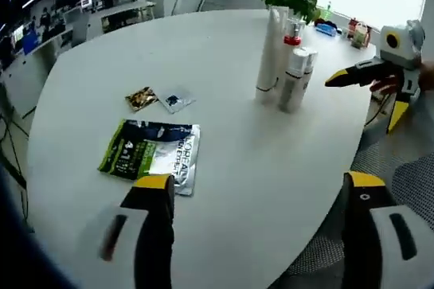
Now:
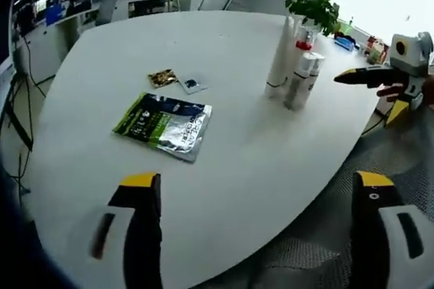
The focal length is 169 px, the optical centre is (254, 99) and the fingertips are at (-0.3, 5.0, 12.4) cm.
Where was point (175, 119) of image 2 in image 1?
[162, 147]
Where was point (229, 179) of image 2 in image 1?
[235, 206]
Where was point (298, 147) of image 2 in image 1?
[301, 154]
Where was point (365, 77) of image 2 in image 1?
[356, 76]
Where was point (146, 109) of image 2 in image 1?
[128, 139]
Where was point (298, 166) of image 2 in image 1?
[306, 176]
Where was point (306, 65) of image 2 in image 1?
[299, 63]
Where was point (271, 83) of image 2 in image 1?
[262, 87]
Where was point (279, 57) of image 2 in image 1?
[268, 58]
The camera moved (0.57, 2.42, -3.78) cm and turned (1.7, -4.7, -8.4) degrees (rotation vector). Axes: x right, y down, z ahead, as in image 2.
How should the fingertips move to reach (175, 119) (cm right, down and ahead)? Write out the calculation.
In image 1: (162, 147)
Lens distortion: too large to triangulate
Depth by eye: about 26.5 cm
Right of the camera: about -13.6 cm
Down from the camera: about 3.5 cm
Offset = (right, down, depth) - fingertips = (-13.6, 3.5, 26.5) - (-0.3, 5.0, 12.4) = (-13.3, -1.5, 14.1) cm
Between the fingers? no
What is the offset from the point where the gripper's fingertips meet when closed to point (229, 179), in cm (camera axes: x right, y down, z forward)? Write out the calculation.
In image 1: (235, 206)
Lens distortion: too large to triangulate
Depth by eye: about 21.2 cm
Right of the camera: about -3.5 cm
Down from the camera: about 11.1 cm
Offset = (right, down, depth) - fingertips = (-3.5, 11.1, 21.2) - (-0.3, 5.0, 12.4) = (-3.2, 6.1, 8.8) cm
Between the fingers? no
